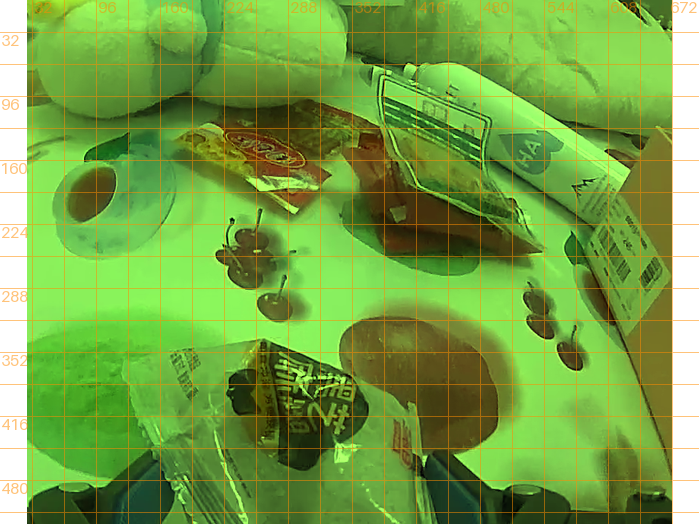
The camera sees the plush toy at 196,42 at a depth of 33 cm.
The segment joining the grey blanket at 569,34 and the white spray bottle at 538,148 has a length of 31 cm.
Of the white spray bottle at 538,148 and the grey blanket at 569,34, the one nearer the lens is the white spray bottle.
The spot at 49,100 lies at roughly 36 cm from the camera.
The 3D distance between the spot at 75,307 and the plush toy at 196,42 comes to 19 cm.
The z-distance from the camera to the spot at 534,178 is 45 cm.
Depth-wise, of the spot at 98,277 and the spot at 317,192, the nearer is the spot at 98,277.
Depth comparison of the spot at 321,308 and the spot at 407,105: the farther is the spot at 407,105.
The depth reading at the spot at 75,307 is 24 cm.
